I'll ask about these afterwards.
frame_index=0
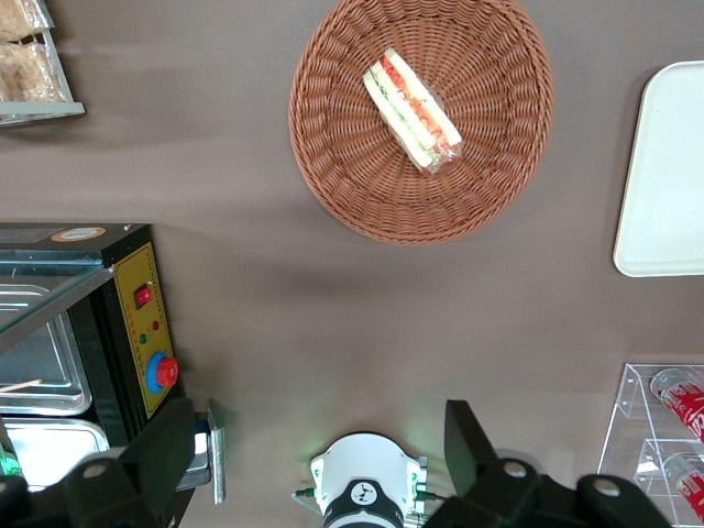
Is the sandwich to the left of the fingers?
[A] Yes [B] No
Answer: B
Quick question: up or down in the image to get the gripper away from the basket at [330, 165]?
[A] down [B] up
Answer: A
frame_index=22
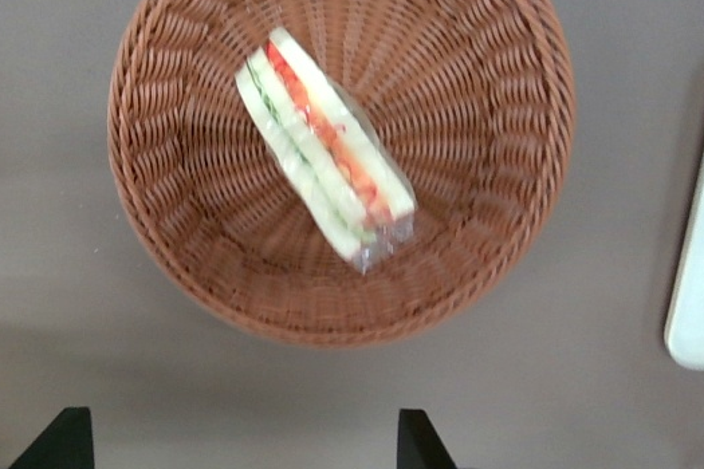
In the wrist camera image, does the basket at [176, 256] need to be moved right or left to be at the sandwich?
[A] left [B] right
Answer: B
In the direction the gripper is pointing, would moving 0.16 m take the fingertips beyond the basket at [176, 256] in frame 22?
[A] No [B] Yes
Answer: A
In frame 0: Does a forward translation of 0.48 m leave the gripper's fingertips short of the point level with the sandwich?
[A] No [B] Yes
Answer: A
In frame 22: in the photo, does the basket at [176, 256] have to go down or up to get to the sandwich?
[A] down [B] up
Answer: B
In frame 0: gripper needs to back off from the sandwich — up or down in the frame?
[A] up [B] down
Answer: B
